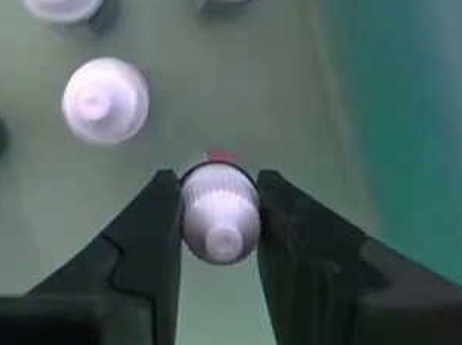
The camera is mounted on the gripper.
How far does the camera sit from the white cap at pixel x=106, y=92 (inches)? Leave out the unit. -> 3.7
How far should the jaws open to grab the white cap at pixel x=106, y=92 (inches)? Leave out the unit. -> 0.7
